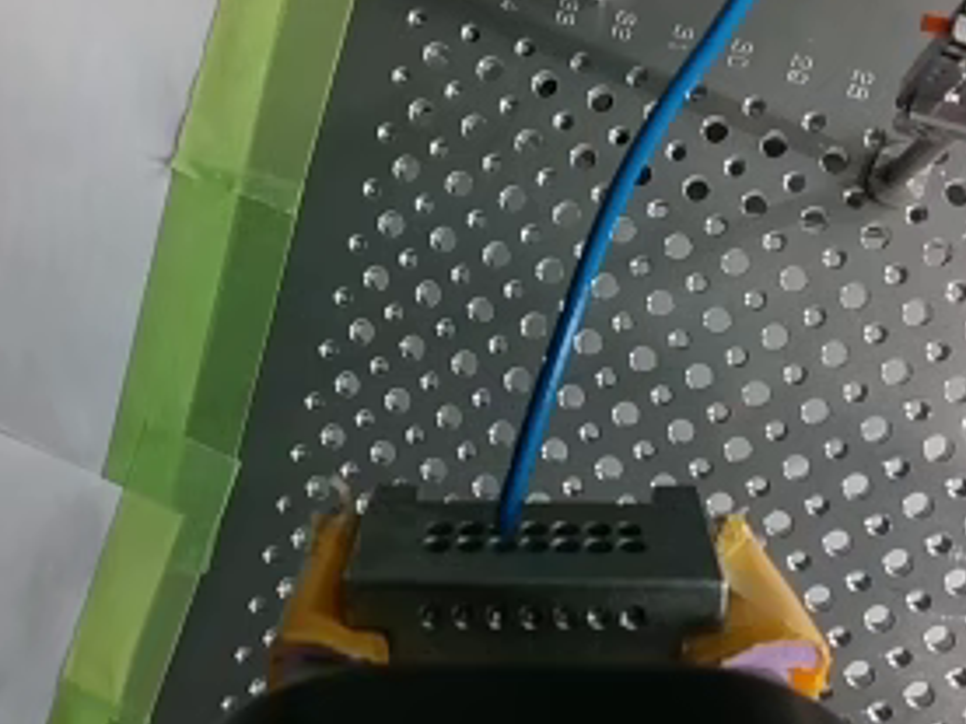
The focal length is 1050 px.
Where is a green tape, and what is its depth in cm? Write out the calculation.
Location: (260, 103)
Opposite edges: (132, 358), (254, 388)
Apparent size = √((254 - 132)² + (388 - 358)²) = 126 px
Actual size ≈ 4.9 cm
Depth = focal length × actual size / apparent size = 1050 × 4.9 / 126 = 40.8 cm
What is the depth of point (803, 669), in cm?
11.7
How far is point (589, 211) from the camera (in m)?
0.362
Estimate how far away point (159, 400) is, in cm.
39.6
